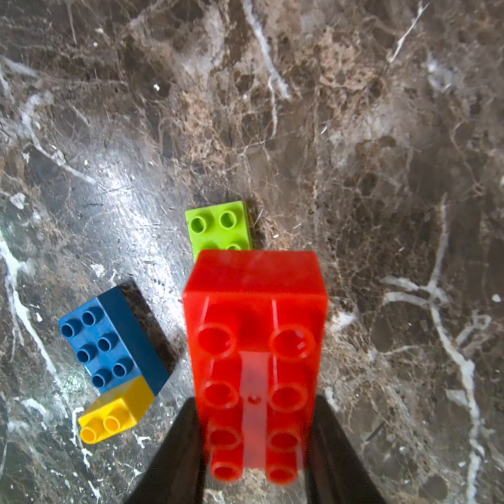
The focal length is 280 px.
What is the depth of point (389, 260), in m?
0.150
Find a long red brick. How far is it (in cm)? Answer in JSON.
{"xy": [255, 349], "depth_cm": 6.8}
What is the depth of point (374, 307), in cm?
15.5
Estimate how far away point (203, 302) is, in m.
0.063
